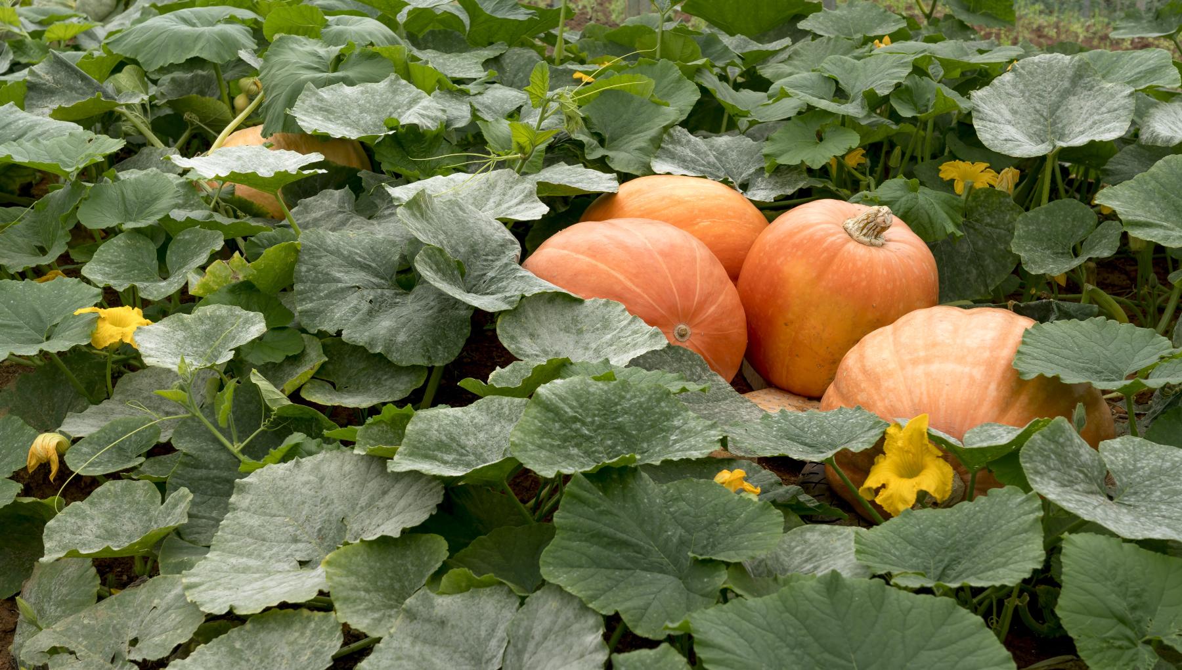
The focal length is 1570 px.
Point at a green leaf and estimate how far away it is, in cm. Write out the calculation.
Location: (303, 529)
Edges: (184, 586), (414, 473)
Size in the image = sqrt((414 - 184)^2 + (586 - 473)^2) = 256 px
Real size: about 29.5 cm
Distance from the camera = focal length * real size / size in the image = 1570 * 29.5 / 256 = 180.9 cm
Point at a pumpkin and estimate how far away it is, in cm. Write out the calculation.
Location: (953, 381)
Edges: (834, 381), (1099, 393)
Size in the image = sqrt((1099 - 834)^2 + (393 - 381)^2) = 265 px
Real size: about 35.7 cm
Distance from the camera = focal length * real size / size in the image = 1570 * 35.7 / 265 = 211.5 cm
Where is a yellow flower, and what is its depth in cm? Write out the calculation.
Location: (908, 468)
Edges: (883, 508), (927, 415)
Size in the image = sqrt((927 - 883)^2 + (508 - 415)^2) = 103 px
Real size: about 12.1 cm
Distance from the camera = focal length * real size / size in the image = 1570 * 12.1 / 103 = 184.4 cm
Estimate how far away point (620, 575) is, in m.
1.664
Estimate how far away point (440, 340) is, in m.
2.155
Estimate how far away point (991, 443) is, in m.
1.772
